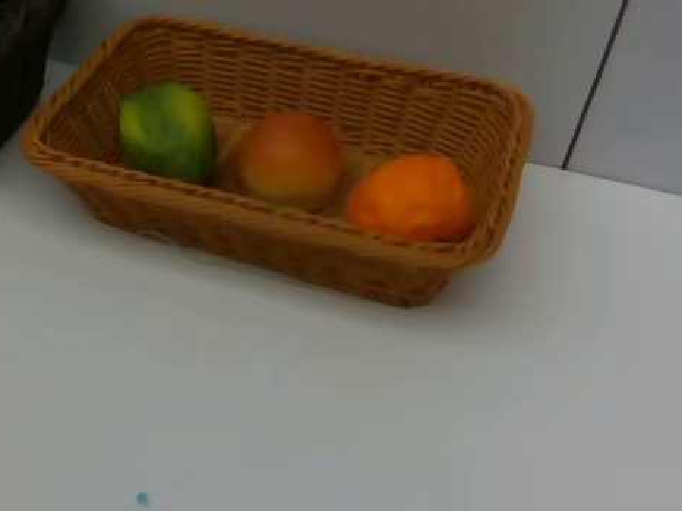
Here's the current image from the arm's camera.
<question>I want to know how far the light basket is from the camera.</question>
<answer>The camera sees the light basket at a depth of 49.1 cm.</answer>
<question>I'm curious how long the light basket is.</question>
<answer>A ruler laid along the light basket would read about 28.2 cm.</answer>
